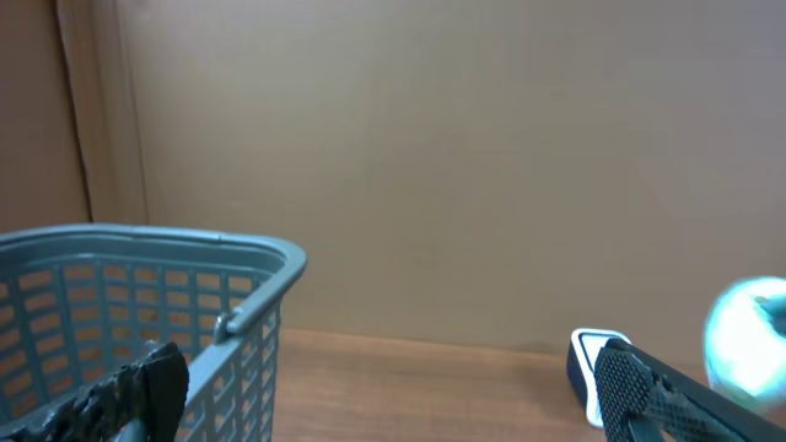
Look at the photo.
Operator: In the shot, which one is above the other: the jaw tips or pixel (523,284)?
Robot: pixel (523,284)
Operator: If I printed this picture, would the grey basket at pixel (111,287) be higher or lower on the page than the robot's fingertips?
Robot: higher
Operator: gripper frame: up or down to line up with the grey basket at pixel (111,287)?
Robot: down
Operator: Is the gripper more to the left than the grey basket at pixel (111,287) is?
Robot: no
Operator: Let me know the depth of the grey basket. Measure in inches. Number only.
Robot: 16.3
